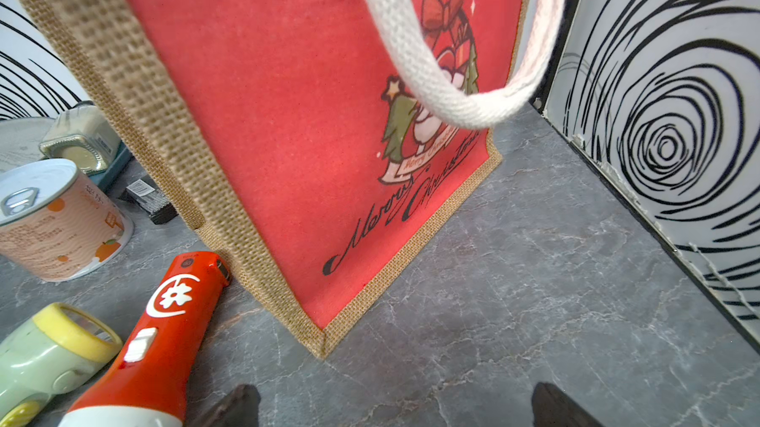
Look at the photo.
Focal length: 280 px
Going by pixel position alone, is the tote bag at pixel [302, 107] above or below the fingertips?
above
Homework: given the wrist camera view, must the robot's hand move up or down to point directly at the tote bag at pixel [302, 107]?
up
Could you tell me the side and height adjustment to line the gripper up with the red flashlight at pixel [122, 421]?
left by 12.5 centimeters, down by 3.9 centimeters
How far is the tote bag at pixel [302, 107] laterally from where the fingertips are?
left by 3.5 centimeters
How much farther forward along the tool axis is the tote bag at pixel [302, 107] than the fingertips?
around 4.8 centimeters
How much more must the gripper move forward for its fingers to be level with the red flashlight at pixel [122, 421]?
around 1.6 centimeters
